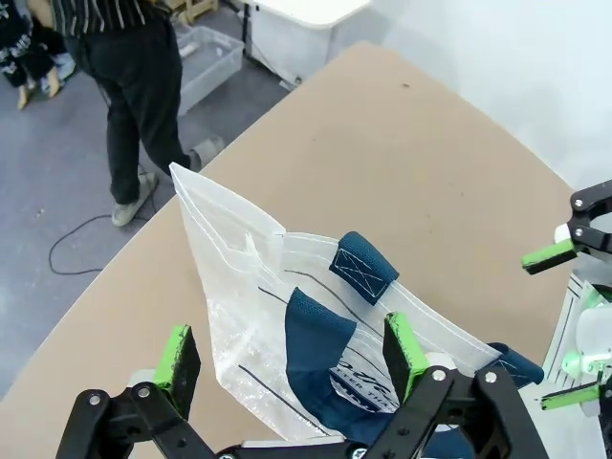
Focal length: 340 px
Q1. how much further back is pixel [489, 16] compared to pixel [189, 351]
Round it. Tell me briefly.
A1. Pixel [489, 16] sits 70 centimetres further back.

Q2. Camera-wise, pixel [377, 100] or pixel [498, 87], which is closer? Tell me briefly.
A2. Pixel [377, 100].

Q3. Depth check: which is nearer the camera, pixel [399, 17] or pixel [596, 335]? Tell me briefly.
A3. Pixel [596, 335] is the nearer one.

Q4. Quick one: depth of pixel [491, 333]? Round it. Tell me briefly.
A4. About 44 centimetres from the camera.

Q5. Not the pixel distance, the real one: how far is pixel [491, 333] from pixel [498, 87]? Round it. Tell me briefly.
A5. 97 centimetres or so.

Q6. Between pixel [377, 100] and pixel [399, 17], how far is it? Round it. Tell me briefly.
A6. It comes to 81 centimetres.

